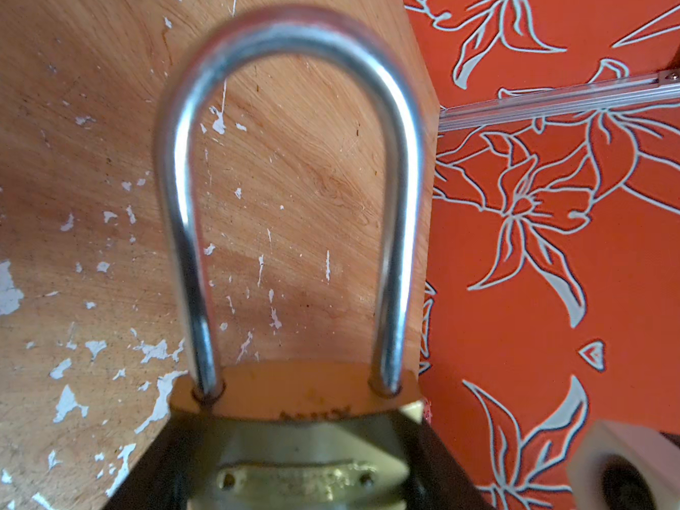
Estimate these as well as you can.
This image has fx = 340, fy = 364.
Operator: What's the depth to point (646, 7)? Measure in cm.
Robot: Depth: 54.4 centimeters.
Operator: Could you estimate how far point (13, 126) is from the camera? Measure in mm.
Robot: Looks like 116 millimeters.
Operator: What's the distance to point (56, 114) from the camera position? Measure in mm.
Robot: It's roughly 129 millimeters from the lens.
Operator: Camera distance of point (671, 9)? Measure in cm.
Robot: It's 54.4 centimeters away.
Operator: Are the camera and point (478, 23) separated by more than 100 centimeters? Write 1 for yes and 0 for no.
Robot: 0
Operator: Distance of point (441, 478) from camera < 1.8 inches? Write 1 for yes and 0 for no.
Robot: 0
